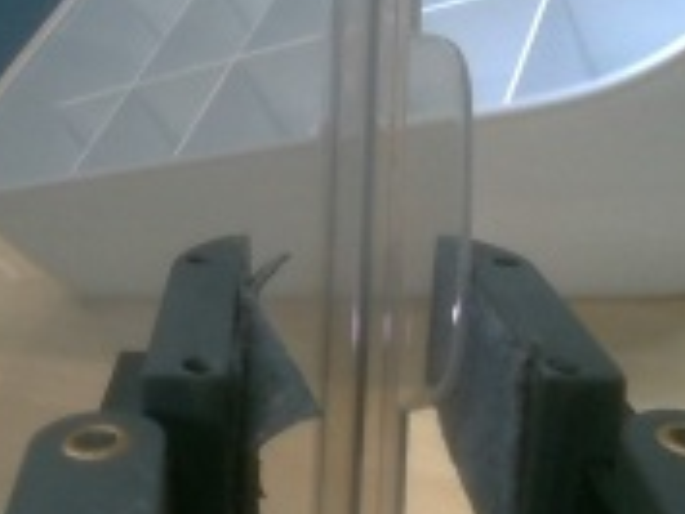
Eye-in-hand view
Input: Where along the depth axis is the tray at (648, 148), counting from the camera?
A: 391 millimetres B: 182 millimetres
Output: B: 182 millimetres
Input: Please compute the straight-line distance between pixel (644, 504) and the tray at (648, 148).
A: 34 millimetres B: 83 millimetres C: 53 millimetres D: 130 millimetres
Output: D: 130 millimetres
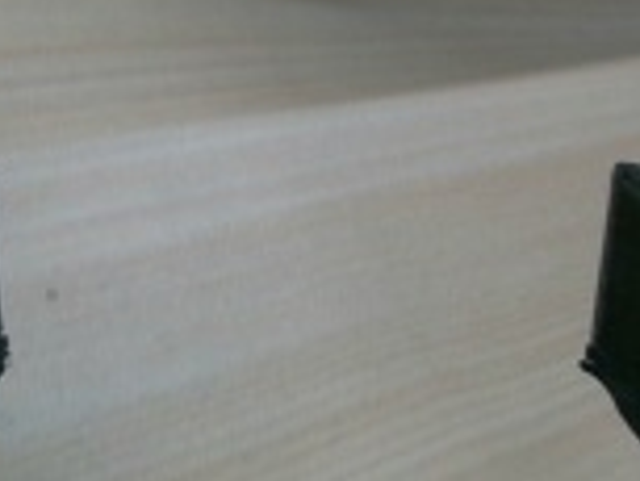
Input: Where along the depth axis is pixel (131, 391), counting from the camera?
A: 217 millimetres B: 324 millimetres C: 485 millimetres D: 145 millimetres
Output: D: 145 millimetres
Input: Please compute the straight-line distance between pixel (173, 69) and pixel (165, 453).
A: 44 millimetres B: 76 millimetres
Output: B: 76 millimetres
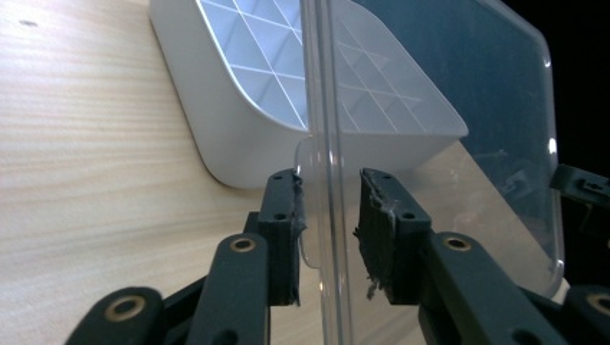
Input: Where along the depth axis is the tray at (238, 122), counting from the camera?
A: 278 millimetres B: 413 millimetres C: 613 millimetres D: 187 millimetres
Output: D: 187 millimetres
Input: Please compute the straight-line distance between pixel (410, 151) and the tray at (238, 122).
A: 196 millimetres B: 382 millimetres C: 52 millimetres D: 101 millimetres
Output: D: 101 millimetres
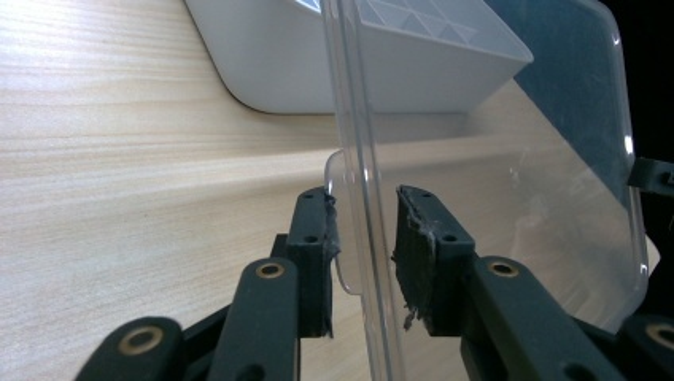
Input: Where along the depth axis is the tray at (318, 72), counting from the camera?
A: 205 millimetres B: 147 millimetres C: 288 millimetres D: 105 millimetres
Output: A: 205 millimetres
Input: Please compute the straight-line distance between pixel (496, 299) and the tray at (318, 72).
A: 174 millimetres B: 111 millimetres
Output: A: 174 millimetres
